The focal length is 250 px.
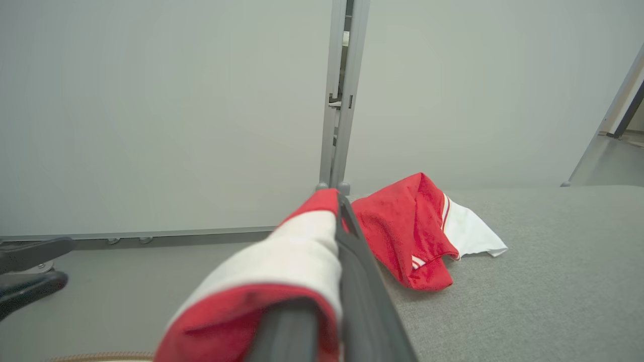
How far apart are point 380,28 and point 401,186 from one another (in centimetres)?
45.4

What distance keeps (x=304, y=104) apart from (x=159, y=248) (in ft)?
2.073

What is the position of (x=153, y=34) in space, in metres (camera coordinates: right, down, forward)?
(-0.361, -0.313, 0.514)

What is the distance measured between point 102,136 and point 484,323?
828 millimetres

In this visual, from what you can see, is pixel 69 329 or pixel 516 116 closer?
pixel 69 329

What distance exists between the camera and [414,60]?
2.088ft

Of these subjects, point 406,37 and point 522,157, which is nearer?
point 406,37

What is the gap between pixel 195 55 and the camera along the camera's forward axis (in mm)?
549

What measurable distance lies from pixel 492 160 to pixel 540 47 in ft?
1.153

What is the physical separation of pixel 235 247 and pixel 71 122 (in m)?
0.532

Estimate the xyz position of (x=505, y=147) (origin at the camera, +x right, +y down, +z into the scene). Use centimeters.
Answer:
(62.2, -11.1, 81.9)

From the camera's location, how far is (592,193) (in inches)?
21.35

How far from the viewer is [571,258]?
342 mm

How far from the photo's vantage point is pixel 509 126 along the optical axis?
2.565 ft

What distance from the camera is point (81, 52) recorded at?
503 millimetres

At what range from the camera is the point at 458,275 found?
0.304m

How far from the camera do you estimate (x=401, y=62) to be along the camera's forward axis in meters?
0.636

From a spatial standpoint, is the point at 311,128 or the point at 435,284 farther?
the point at 311,128

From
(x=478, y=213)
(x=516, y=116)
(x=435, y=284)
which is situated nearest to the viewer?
(x=435, y=284)

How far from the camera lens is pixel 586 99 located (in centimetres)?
77.7

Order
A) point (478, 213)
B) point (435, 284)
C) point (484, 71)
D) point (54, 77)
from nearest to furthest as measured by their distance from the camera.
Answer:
point (435, 284)
point (478, 213)
point (54, 77)
point (484, 71)

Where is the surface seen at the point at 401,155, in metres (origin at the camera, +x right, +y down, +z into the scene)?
(0.249, -0.078, 0.770)

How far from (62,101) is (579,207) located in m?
1.143
